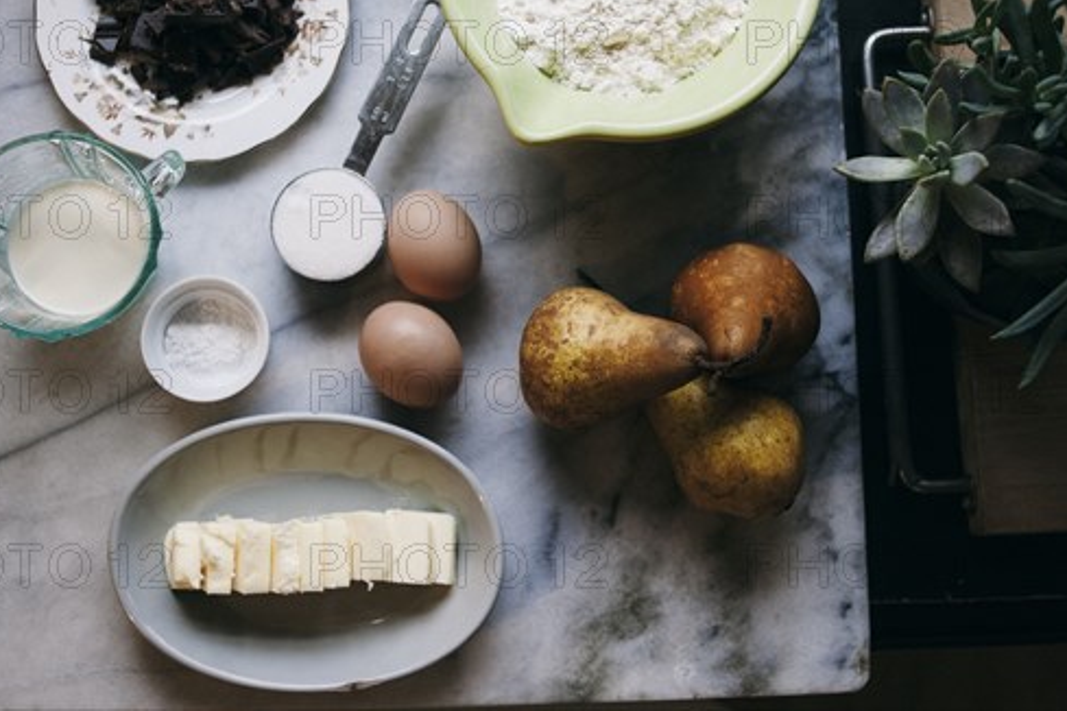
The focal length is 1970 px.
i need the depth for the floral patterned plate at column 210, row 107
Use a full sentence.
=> In this image, the depth of the floral patterned plate at column 210, row 107 is roughly 100.9 centimeters.
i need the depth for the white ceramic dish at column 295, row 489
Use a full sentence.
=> In this image, the depth of the white ceramic dish at column 295, row 489 is roughly 100.7 centimeters.
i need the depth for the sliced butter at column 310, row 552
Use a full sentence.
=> In this image, the depth of the sliced butter at column 310, row 552 is roughly 98.2 centimeters.
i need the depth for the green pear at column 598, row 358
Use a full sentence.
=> In this image, the depth of the green pear at column 598, row 358 is roughly 93.4 centimeters.
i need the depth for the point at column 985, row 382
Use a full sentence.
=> In this image, the depth of the point at column 985, row 382 is roughly 101.6 centimeters.
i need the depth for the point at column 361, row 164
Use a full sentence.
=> In this image, the depth of the point at column 361, row 164 is roughly 100.4 centimeters.
